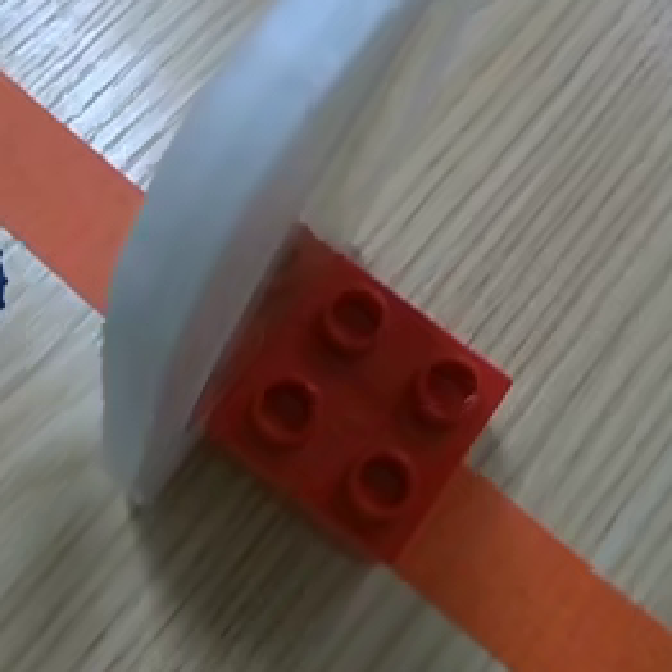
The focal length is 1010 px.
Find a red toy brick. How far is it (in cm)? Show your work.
Pixel: (365, 401)
Opposite edges: (277, 493), (412, 309)
Apparent span = √((412 - 277)² + (493 - 309)²) = 228 px
True span ≈ 3.2 cm
Distance from the camera = focal length · true span / apparent span = 1010 · 3.2 / 228 = 14.2 cm
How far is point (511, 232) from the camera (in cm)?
17.5
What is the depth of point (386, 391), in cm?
14.3
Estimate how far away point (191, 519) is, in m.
0.154
